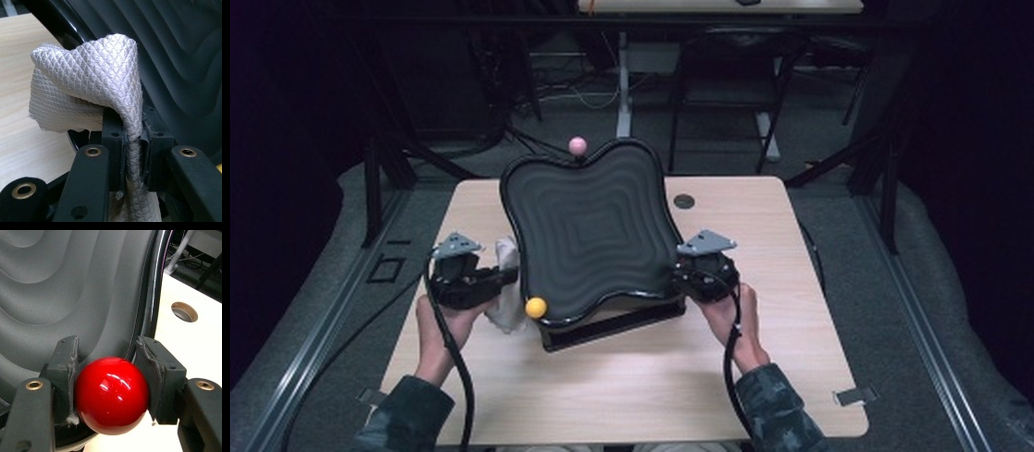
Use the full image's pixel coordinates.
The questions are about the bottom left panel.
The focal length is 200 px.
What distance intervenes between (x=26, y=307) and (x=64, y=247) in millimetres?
62

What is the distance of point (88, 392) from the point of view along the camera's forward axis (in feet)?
0.275

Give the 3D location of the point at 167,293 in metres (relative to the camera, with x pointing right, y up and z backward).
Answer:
(0.103, 0.089, -0.387)

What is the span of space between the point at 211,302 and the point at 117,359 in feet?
1.235

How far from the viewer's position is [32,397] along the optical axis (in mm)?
62

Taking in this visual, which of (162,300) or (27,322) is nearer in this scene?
(27,322)

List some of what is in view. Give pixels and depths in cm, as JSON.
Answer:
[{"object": "red ball", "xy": [111, 394], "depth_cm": 8.2}]

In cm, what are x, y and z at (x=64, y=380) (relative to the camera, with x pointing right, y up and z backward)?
(-1.8, -1.5, -7.5)

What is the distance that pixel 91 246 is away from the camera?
16.8 cm

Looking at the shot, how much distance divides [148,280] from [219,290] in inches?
69.23

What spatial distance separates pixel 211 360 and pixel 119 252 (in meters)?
0.231

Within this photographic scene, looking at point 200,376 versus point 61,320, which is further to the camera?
point 200,376

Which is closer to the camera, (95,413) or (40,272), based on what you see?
(95,413)

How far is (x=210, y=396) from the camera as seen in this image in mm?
69

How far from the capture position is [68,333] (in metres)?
0.165

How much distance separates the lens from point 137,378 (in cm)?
8.9

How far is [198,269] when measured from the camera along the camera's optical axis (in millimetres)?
1778

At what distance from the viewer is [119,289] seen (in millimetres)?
158
